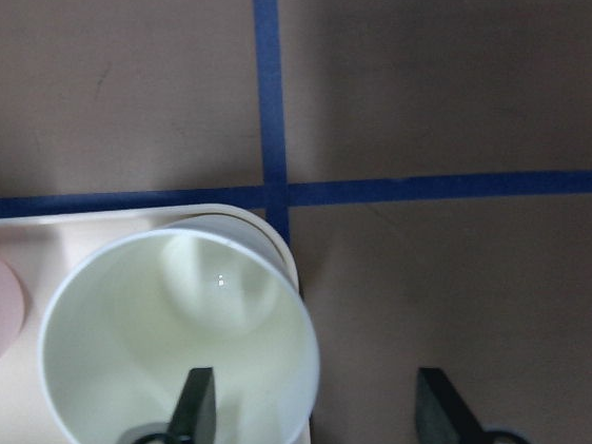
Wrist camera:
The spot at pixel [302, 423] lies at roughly 5.5 in from the camera.
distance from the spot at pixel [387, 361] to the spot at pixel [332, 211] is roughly 2.9 in
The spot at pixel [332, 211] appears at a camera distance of 8.3 in.
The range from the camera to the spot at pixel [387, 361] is 8.8 in.
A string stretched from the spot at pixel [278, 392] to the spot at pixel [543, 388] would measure 5.3 in.
